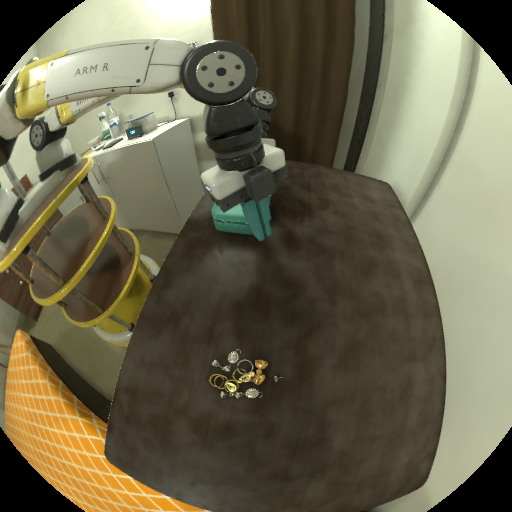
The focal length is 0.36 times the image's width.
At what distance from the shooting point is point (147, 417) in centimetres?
16.8

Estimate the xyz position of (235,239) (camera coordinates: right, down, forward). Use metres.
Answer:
(-0.041, -0.033, 0.365)

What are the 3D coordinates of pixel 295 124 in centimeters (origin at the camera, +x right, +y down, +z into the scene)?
(22.9, -76.3, 87.1)

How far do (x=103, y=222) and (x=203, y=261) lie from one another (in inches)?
20.89

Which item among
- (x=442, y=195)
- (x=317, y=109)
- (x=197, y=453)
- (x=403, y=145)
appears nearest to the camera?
(x=197, y=453)

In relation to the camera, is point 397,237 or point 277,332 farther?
point 397,237

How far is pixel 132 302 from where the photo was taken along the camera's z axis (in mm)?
833

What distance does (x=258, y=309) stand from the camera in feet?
0.921

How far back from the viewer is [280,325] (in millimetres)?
265

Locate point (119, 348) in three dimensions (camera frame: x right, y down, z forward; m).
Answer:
(-0.862, 0.584, 0.844)

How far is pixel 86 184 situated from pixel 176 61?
1.935ft

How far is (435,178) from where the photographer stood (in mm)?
327

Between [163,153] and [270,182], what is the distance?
0.933 m

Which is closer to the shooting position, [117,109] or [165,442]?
[165,442]

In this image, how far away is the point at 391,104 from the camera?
0.428 meters

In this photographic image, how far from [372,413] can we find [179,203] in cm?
131.0

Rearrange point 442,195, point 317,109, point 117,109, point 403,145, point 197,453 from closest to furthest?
point 197,453 → point 442,195 → point 403,145 → point 317,109 → point 117,109

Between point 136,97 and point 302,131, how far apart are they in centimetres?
121.2

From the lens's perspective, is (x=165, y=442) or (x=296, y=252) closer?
(x=165, y=442)

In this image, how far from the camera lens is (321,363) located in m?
0.227

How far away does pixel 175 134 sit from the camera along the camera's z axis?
2.843 ft

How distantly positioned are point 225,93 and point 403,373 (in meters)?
0.450

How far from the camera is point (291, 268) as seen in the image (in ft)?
1.064
